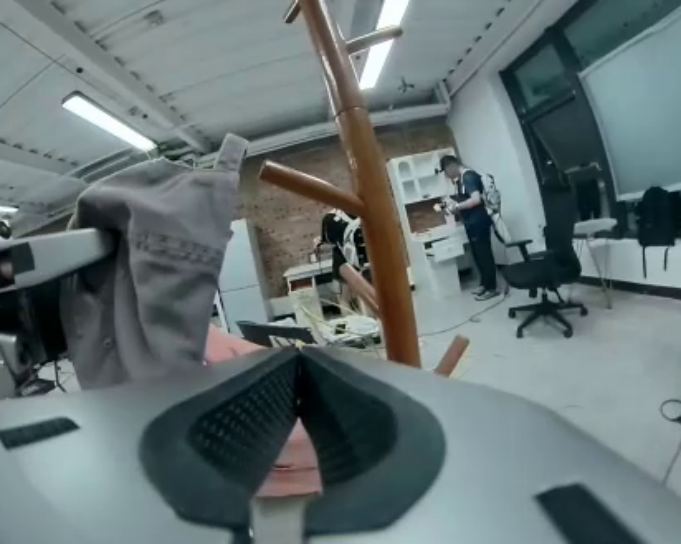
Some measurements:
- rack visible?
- yep
